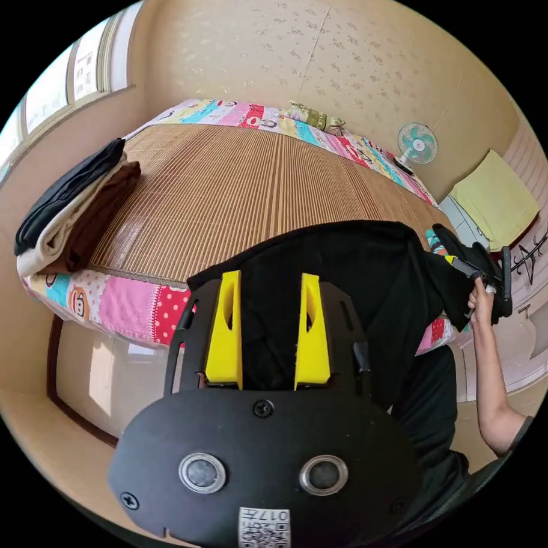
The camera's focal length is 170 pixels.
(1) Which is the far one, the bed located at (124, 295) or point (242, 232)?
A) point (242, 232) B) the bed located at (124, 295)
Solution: A
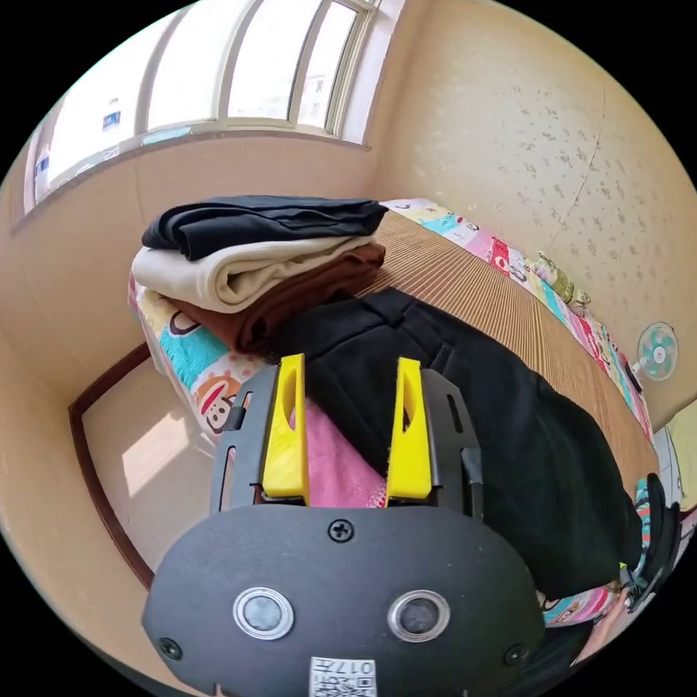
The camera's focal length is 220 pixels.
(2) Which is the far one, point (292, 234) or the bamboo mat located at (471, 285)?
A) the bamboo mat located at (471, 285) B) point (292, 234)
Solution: A
